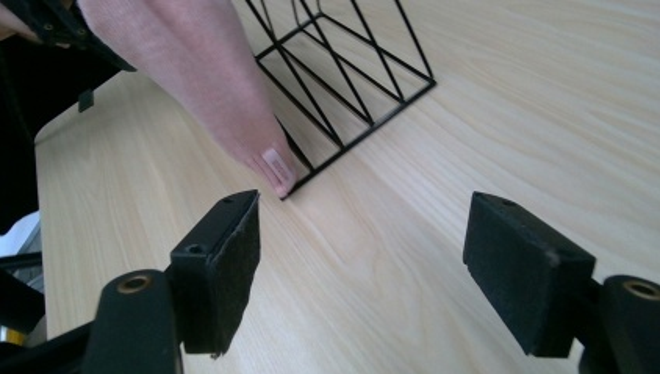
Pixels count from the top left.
| pixel of the small label | column 279, row 166 |
| point column 41, row 168 depth (inches) | 16.6 |
